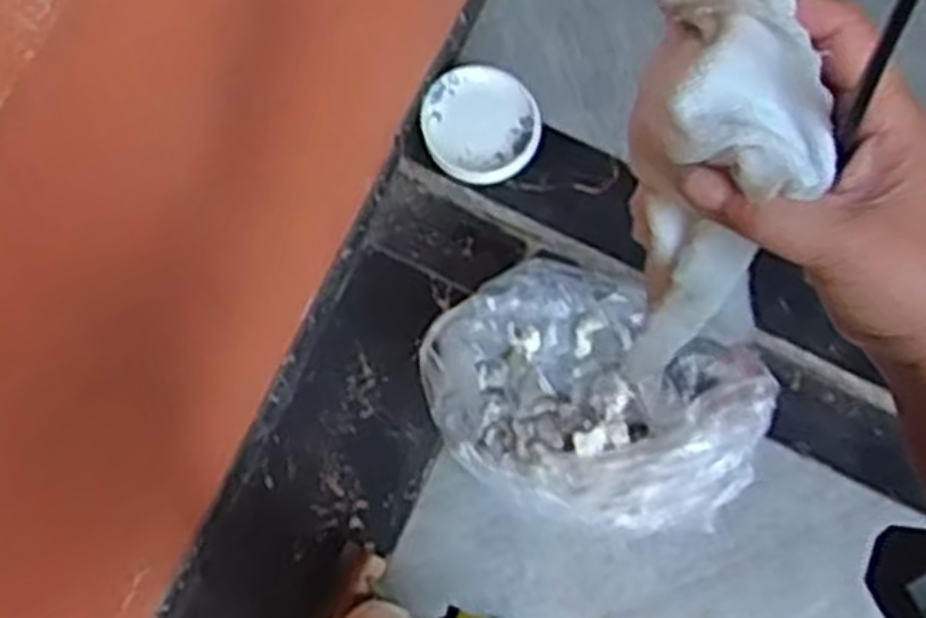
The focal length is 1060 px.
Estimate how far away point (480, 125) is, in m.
1.510
